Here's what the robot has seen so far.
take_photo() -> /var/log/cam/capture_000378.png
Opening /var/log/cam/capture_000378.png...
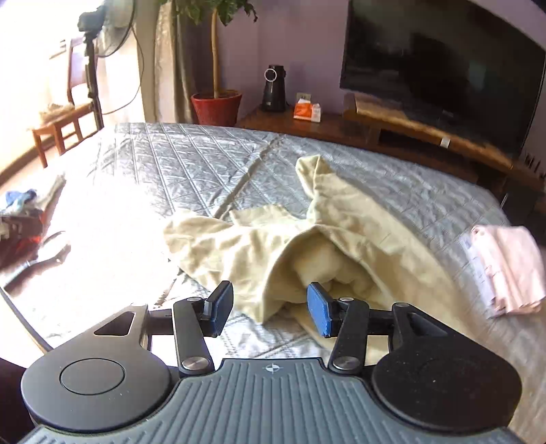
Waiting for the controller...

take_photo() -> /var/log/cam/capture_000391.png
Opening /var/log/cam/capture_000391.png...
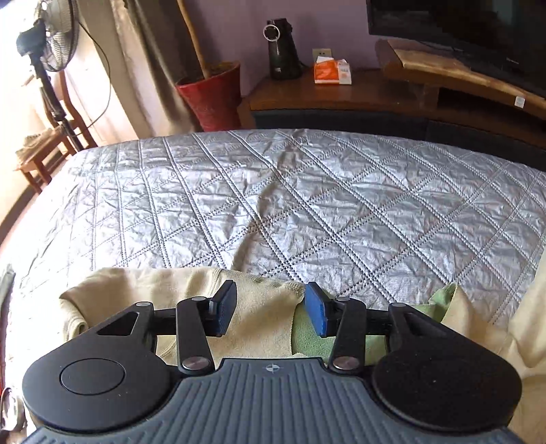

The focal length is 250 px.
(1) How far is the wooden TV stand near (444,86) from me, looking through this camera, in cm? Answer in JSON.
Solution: {"estimate_cm": 50.9}
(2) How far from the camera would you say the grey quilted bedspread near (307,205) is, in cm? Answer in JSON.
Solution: {"estimate_cm": 25.8}
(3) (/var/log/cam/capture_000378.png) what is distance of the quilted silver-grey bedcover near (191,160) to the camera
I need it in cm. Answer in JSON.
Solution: {"estimate_cm": 51.5}
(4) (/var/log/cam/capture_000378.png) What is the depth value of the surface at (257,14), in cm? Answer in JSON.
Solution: {"estimate_cm": 104.4}
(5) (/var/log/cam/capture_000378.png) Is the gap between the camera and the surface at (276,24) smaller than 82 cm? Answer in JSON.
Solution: {"estimate": false}
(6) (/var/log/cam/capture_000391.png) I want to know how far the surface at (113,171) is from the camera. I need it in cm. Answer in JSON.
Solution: {"estimate_cm": 38.5}
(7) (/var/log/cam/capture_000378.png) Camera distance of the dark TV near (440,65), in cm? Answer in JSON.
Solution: {"estimate_cm": 78.0}
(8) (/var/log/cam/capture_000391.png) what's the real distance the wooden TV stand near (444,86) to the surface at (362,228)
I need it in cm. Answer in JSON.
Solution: {"estimate_cm": 63.1}
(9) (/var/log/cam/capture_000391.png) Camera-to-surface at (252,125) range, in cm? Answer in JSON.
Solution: {"estimate_cm": 83.3}
